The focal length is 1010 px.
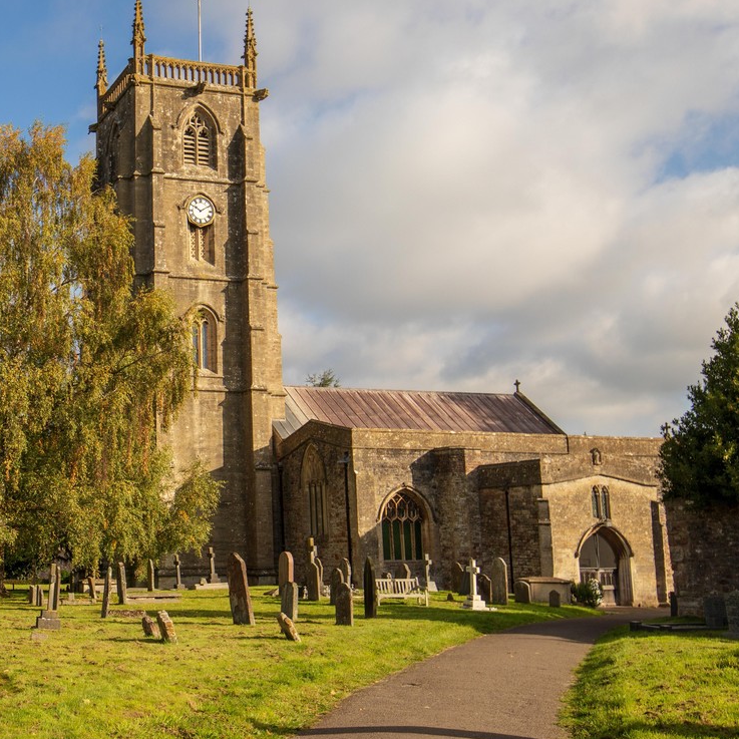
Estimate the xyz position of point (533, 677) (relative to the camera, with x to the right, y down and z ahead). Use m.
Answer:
(2.46, 4.60, 15.11)

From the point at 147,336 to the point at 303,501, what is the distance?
1585 cm

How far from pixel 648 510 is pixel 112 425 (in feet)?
67.6

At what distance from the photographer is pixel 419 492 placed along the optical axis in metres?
35.5

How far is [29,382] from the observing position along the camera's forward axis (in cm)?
2074

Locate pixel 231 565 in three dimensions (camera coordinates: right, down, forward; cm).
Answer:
(-283, 400, 2064)

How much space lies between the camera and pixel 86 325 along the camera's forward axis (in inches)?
881

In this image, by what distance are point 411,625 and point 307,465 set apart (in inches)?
677

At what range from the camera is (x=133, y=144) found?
4106cm

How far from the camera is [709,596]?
20778mm

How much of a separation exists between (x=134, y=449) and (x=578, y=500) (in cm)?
1645

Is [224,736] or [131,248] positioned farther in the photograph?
[131,248]

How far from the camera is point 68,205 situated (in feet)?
79.7

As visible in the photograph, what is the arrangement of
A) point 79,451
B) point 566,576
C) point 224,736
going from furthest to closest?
1. point 566,576
2. point 79,451
3. point 224,736

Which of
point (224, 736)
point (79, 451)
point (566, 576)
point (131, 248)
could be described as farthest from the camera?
point (131, 248)

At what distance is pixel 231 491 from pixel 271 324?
24.2 ft

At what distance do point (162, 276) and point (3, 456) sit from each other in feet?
64.3

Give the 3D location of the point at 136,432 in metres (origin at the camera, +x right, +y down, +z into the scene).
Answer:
(-5.38, 1.46, 23.28)

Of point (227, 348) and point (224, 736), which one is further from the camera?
point (227, 348)

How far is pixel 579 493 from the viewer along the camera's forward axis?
111ft

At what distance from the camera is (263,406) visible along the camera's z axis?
40151 millimetres

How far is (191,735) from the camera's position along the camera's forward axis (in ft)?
35.0

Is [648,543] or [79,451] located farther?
[648,543]
